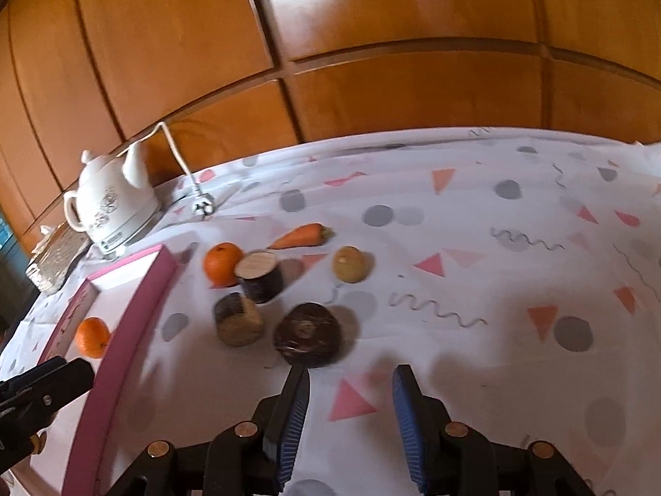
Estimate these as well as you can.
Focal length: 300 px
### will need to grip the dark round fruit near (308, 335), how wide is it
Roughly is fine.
4 cm

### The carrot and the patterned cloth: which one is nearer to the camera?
The patterned cloth

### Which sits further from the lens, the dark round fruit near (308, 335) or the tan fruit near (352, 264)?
The tan fruit

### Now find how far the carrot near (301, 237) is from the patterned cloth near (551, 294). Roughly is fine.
21 cm

